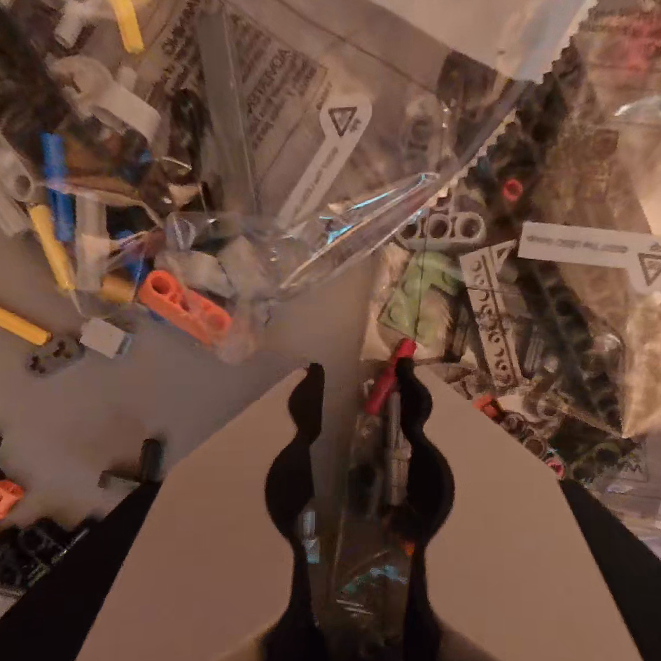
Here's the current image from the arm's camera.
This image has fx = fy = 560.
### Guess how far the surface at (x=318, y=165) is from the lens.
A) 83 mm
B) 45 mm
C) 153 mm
C) 153 mm

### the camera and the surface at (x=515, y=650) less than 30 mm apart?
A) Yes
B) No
B) No

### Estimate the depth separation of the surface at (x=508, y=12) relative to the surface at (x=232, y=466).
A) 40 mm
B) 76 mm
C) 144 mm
A) 40 mm

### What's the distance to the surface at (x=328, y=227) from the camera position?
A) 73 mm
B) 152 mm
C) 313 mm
B) 152 mm

